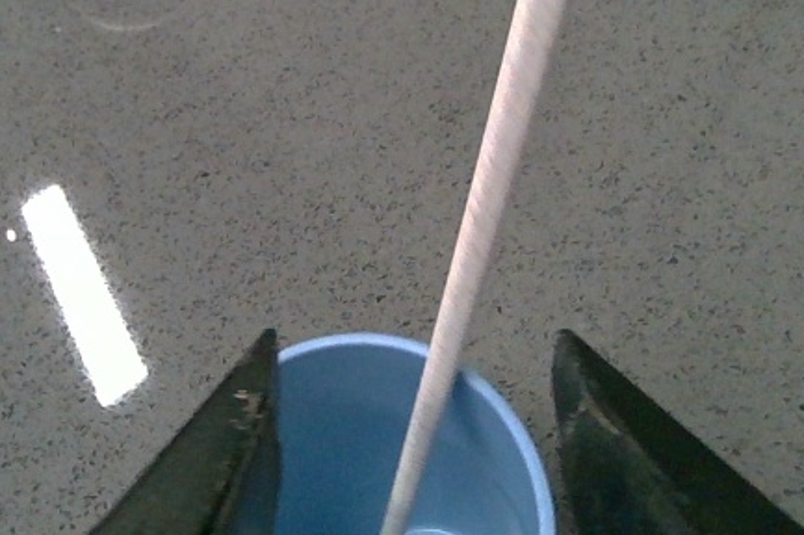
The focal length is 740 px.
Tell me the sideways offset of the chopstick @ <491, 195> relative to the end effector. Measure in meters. Lining my fingers up with the chopstick @ <491, 195> takes a sideways move of 0.012 m to the right.
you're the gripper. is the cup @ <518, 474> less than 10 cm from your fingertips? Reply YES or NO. YES.
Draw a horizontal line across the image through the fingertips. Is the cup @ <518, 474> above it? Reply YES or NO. NO.
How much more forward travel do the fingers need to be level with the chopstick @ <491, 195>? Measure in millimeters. Only counting the approach direction, the chopstick @ <491, 195> is forward of the fingertip plane by 9 mm.
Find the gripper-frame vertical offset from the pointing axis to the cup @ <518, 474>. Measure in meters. In the gripper's frame, the vertical correction needed to align with the cup @ <518, 474> is 0.050 m down.
